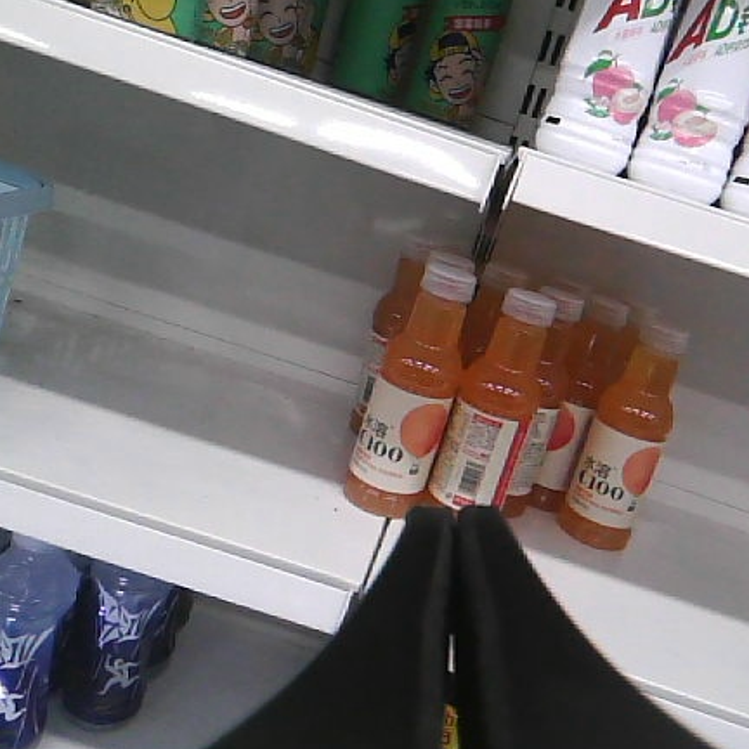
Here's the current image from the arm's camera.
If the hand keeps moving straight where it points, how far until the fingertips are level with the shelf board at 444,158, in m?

0.385 m forward.

